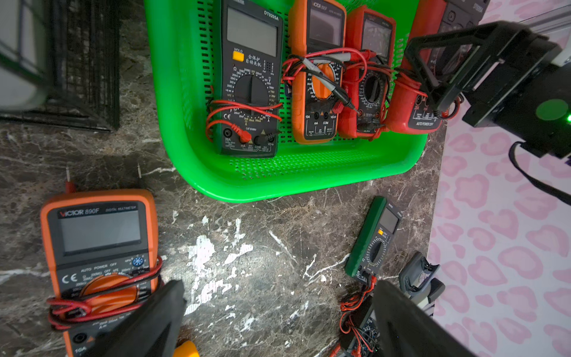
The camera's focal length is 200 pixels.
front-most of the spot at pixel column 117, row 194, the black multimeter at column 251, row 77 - the spot at pixel column 117, row 194
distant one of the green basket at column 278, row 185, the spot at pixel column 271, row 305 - the spot at pixel column 271, row 305
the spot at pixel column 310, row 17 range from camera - 24 cm
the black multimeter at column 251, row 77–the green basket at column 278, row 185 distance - 12 cm
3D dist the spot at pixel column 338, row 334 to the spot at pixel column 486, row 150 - 61 cm
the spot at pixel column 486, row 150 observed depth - 55 cm
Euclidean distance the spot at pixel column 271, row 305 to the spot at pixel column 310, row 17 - 40 cm
